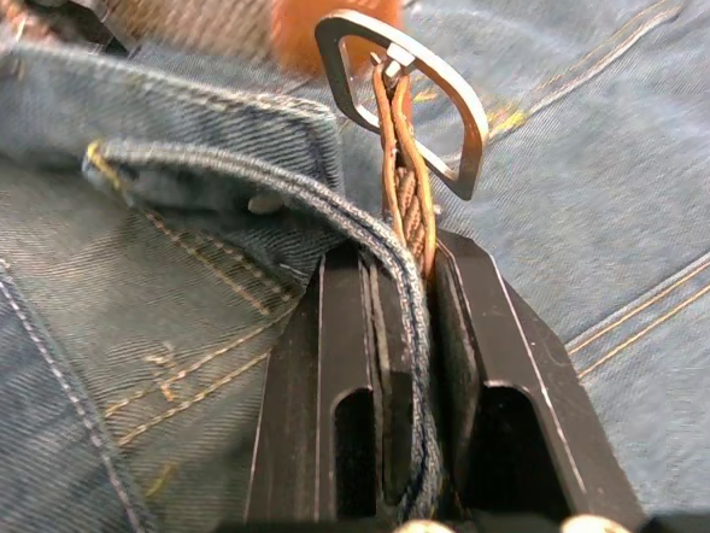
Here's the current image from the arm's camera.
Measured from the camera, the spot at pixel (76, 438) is 94 mm away.
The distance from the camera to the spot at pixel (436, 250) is 76 mm.
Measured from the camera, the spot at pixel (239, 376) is 104 mm away.
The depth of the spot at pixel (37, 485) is 90 mm.
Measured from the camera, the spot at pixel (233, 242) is 110 mm away.
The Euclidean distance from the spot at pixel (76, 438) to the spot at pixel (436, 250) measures 80 mm.
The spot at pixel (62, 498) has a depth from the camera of 89 mm.
